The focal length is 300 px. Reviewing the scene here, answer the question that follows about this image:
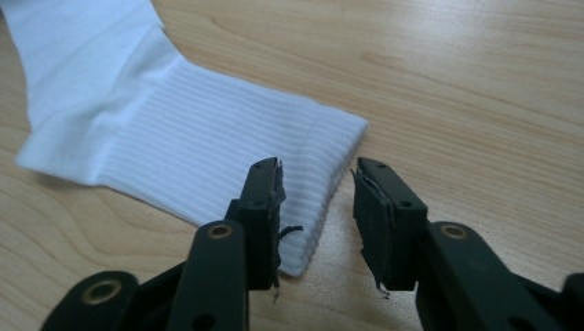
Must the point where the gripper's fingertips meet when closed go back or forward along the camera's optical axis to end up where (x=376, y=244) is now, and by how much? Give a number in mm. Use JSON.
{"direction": "back", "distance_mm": 31}

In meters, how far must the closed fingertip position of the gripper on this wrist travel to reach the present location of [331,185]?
0.014

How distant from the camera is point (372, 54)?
15.6 cm

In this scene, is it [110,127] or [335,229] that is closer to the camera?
[335,229]

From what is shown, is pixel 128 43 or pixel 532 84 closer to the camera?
pixel 532 84

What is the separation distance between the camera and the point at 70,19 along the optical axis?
0.606 ft

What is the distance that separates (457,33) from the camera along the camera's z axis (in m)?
0.157

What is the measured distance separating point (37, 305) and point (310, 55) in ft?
0.541

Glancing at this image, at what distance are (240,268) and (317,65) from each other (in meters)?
0.125

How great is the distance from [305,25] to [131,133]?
109mm

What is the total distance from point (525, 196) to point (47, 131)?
0.224 metres

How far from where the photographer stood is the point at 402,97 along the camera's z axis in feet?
0.473

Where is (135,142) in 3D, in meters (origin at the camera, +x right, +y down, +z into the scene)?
(-0.076, -0.012, 0.146)

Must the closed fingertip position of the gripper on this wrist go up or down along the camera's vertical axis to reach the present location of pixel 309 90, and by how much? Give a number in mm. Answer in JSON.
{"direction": "up", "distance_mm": 46}

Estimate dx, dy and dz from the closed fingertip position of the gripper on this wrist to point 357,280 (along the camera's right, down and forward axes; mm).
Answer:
(16, 35, 0)

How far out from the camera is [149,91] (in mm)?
158

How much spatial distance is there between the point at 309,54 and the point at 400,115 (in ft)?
0.190

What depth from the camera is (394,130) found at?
0.137 metres

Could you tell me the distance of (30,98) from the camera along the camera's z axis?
0.162 meters

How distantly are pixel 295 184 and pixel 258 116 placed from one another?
42 millimetres

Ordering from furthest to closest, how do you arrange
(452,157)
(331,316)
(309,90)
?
(309,90) > (452,157) > (331,316)

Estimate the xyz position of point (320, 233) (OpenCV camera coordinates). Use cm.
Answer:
(1.2, 2.7, 12.0)

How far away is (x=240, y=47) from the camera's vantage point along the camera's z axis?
0.542ft

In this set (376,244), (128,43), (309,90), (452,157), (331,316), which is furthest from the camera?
(128,43)

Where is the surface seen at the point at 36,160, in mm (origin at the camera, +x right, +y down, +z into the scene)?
(-124, -3, 145)

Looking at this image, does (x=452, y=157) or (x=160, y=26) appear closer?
(x=452, y=157)

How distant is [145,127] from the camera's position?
0.487 feet
